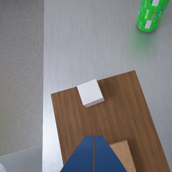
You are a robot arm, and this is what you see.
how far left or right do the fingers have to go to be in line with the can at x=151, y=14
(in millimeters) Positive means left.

-114

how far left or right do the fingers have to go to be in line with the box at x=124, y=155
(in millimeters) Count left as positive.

-56

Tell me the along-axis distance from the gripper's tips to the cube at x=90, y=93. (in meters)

0.161

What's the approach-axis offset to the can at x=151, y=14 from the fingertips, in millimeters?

183

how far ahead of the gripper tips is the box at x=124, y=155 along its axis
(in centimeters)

13.1

